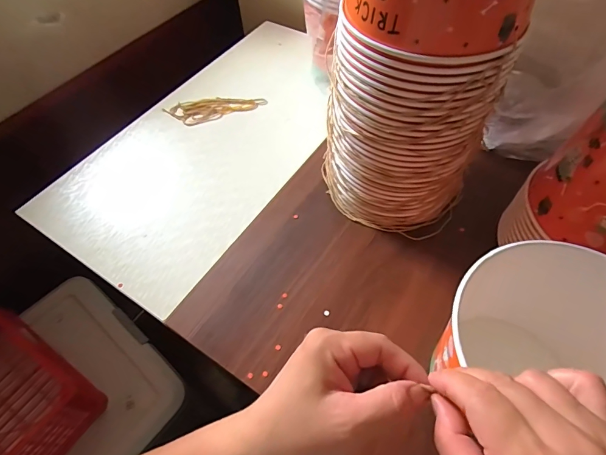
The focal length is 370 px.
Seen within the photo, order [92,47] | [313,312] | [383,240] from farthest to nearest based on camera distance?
[92,47] → [383,240] → [313,312]

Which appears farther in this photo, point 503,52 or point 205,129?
point 205,129

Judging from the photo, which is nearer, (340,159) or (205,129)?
(340,159)

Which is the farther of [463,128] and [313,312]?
[313,312]

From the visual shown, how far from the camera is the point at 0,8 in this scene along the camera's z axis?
636 millimetres

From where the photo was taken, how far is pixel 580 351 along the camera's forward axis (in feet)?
1.015

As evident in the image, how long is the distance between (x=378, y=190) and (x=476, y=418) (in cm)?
27.1

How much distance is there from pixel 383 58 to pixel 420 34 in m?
0.037

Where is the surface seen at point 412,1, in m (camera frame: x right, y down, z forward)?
(0.080, -0.164, 0.266)

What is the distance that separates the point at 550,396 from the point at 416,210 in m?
0.272

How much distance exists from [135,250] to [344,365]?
1.103 ft

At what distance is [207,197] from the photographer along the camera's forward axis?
1.670ft

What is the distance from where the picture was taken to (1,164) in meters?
0.647

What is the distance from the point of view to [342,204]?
0.485m

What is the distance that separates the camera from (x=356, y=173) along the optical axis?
415 mm

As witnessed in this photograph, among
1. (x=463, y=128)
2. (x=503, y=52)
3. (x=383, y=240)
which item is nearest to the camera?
(x=503, y=52)

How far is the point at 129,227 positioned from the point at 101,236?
0.035 meters

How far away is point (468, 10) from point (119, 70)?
31.55 inches

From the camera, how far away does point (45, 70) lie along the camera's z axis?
2.913ft

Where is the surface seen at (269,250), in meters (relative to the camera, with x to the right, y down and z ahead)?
(-0.041, 0.029, 0.448)

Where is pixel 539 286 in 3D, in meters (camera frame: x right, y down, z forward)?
(0.195, 0.049, 0.302)

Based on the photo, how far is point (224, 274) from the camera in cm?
43.4

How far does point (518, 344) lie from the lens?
12.76 inches
